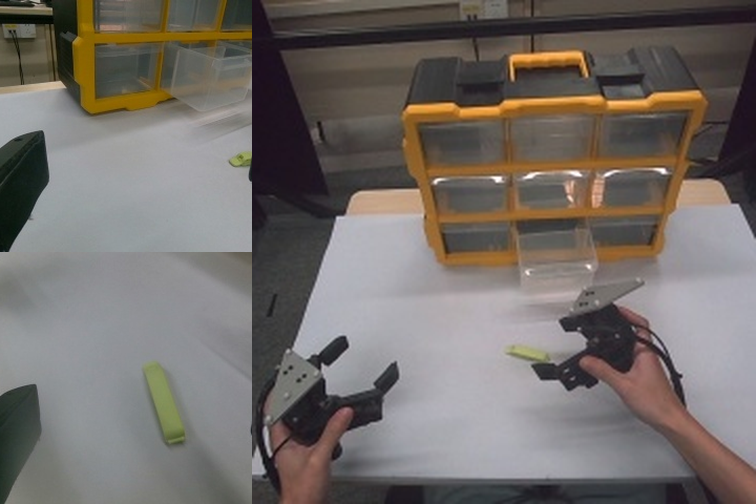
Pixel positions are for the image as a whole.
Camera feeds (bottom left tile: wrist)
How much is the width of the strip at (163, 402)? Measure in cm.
1.5 centimeters.

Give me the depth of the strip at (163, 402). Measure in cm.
15.6 centimeters.

